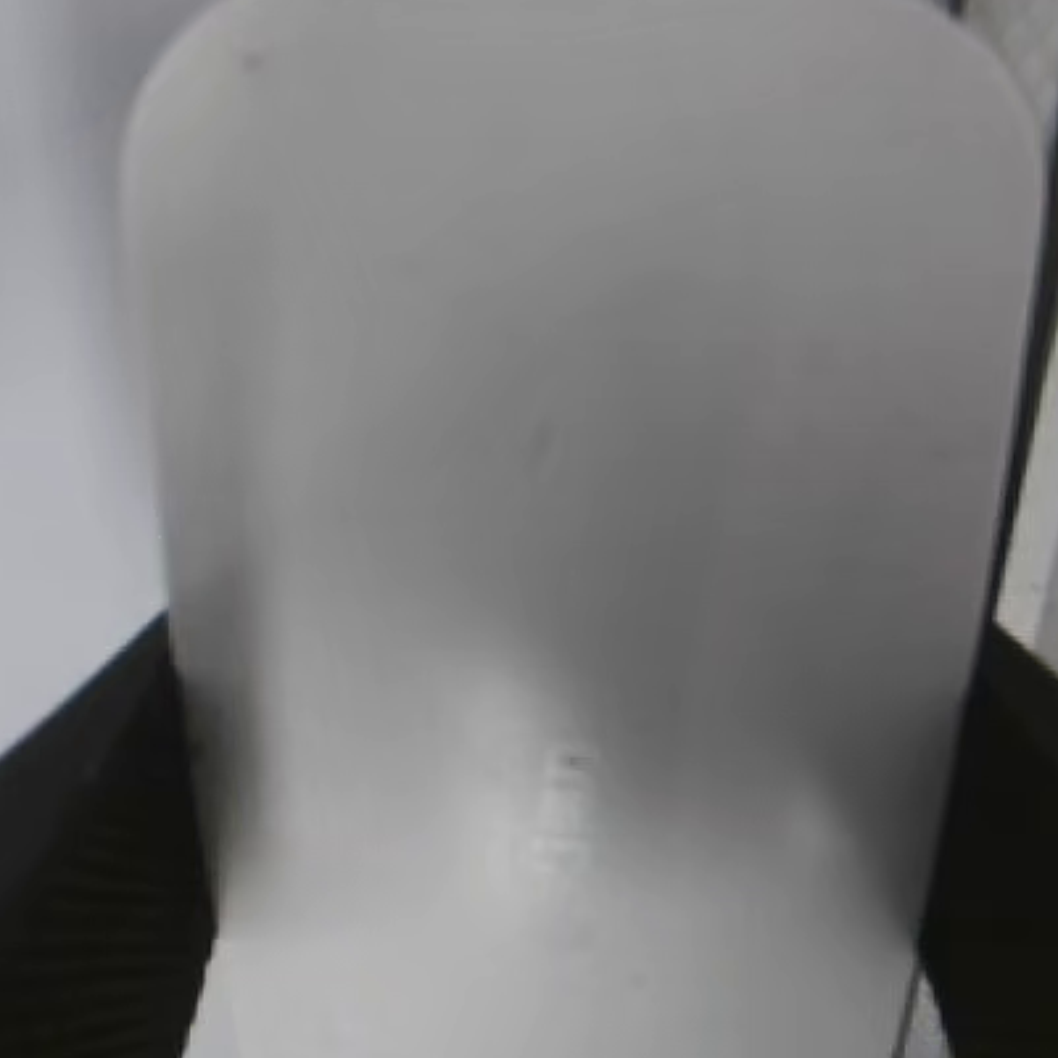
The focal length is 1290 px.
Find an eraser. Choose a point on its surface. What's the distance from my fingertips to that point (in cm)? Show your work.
Where the fingertips would meet: at (563, 677), depth ≈ 12.1 cm
Eraser: at (571, 428), depth ≈ 9.3 cm
Ahead = object depth − fingertip depth = 9.3 − 12.1 = -2.8 cm
Right of the fingertips ≈ 0.1 cm
Down from the fingertips ≈ -2.4 cm
Distance = √(ahead² + right² + down²) = √((-2.8)² + 0.1² + (-2.4)²) = 3.7 cm
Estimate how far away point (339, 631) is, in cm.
9.8
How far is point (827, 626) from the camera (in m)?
0.10
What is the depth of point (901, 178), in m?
0.09
